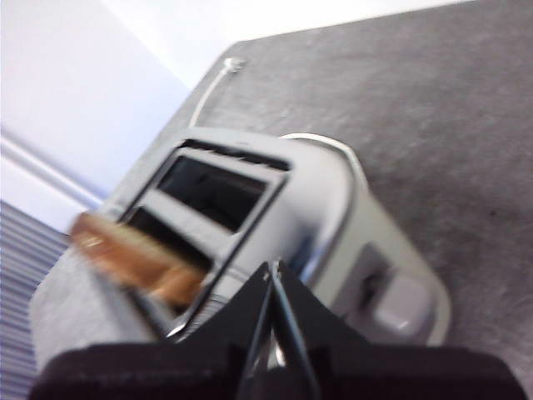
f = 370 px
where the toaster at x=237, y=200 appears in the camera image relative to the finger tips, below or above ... Above
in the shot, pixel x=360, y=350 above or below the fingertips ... Below
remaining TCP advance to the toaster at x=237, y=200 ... 12.3 cm
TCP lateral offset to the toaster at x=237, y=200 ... Left: 2.4 cm
